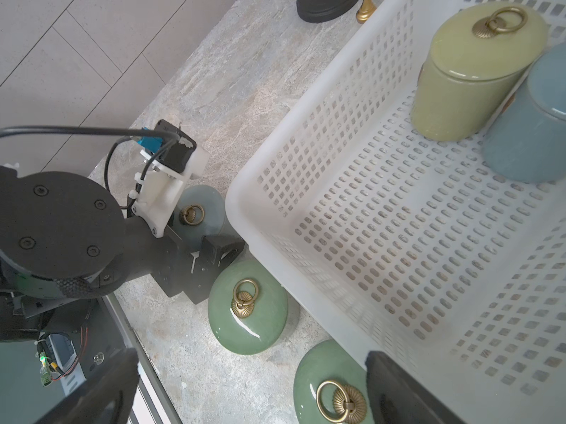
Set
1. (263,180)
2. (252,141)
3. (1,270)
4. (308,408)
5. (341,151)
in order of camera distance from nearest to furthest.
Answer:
1. (1,270)
2. (308,408)
3. (263,180)
4. (341,151)
5. (252,141)

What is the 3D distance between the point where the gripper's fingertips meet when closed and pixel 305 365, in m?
0.116

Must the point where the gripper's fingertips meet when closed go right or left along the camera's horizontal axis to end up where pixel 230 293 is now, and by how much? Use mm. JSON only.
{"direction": "left", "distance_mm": 37}

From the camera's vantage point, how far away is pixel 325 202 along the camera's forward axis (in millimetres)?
335

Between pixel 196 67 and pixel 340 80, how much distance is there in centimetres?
39.8

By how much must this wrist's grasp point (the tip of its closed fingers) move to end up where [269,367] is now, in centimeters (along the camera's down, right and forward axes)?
(11.6, -0.4, 18.2)

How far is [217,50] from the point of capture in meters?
0.523

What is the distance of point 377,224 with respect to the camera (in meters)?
0.304

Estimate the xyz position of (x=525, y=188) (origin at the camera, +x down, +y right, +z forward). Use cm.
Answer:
(-2.2, 24.1, 27.9)

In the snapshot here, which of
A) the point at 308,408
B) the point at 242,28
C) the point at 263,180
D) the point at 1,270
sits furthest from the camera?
the point at 242,28

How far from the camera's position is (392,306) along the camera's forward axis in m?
0.268

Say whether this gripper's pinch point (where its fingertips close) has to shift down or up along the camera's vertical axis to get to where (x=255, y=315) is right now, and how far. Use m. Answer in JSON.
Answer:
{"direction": "down", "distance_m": 0.030}

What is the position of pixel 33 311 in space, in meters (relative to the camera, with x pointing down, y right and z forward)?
(0.070, -0.189, 0.153)

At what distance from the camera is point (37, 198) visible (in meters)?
0.123

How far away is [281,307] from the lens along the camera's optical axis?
207 mm

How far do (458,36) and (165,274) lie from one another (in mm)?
345

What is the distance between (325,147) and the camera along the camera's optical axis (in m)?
0.301

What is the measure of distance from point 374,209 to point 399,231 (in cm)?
3.6

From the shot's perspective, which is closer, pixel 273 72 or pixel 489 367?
pixel 489 367

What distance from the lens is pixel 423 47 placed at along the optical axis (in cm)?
33.0

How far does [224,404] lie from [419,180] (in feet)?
1.121

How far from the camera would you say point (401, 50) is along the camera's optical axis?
311mm

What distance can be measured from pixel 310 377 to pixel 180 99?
528mm

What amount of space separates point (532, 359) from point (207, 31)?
2.489ft

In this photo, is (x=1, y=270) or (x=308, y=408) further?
(x=308, y=408)

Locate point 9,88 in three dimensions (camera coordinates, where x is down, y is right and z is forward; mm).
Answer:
(-217, -511, 388)

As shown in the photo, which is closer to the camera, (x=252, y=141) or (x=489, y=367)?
(x=489, y=367)
